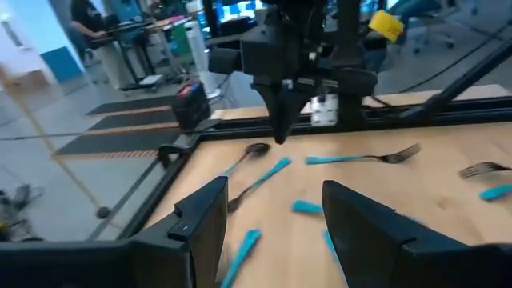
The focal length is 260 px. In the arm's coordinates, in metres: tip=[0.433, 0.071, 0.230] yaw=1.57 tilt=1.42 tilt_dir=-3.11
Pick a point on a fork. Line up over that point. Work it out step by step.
Fork: pixel (364, 157)
Going straight down, the gripper lands: below the picture
Offset right in the picture ≈ 0.146 m
Offset up in the picture ≈ 0.330 m
Picture right, in the arm's axes = (cos(yaw), sin(yaw)) = (cos(1.57), sin(1.57)) = (0.001, 1.000)
Picture up, in the arm's axes = (-sin(yaw), cos(yaw)) = (-1.000, 0.001)
Move = offset right × picture right + offset up × picture up = 0.146 × (0.001, 1.000) + 0.330 × (-1.000, 0.001) = (-0.330, 0.146) m
Goal = tip + move = (0.433, 0.071) + (-0.330, 0.146) = (0.103, 0.217) m
Length of the move = √((-0.330)² + 0.146²) = 0.361 m
Lined up before moving (within 0.02 m)? 0.361 ≥ 0.02, so no
